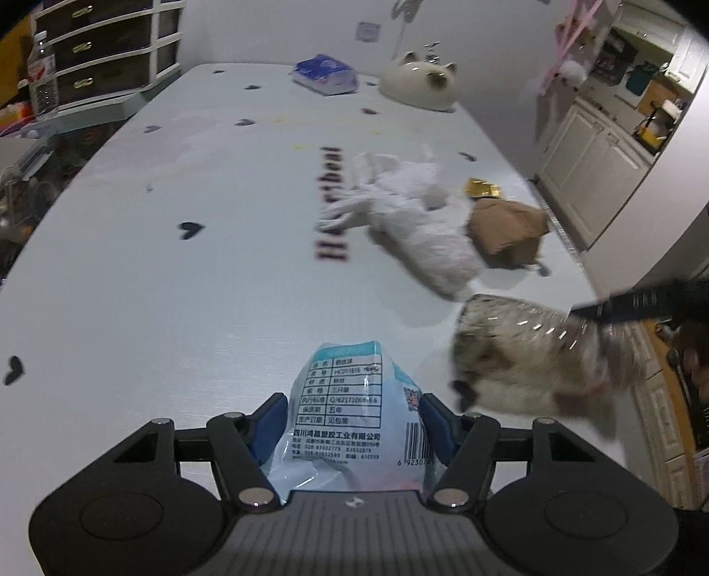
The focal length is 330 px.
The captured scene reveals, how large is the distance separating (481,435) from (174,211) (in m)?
0.323

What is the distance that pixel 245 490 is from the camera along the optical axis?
0.061 meters

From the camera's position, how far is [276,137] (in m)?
0.393

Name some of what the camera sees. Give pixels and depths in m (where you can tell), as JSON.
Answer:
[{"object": "blue tissue pack", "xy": [326, 73], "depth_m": 0.495}, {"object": "white table", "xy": [177, 288], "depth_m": 0.235}, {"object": "light blue plastic packet", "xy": [350, 412], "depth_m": 0.116}, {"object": "clear plastic bottle", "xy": [531, 355]}]

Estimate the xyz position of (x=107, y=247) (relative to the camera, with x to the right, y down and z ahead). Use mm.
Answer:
(-229, -71, 240)

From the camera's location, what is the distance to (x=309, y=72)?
510 millimetres

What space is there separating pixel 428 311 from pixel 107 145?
19.49 inches

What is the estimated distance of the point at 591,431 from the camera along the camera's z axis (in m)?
0.241

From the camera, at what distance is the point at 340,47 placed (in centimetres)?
61.0

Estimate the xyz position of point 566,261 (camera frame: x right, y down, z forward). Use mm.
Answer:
(295, -87, 384)

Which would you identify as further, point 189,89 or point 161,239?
point 189,89

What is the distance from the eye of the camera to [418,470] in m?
0.110

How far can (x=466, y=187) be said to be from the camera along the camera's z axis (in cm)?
41.7

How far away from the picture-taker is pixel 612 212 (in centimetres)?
151.1

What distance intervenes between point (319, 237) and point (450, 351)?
154 mm

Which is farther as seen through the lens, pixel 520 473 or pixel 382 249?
pixel 382 249

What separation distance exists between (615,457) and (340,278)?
32.3 centimetres

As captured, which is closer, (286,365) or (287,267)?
(286,365)
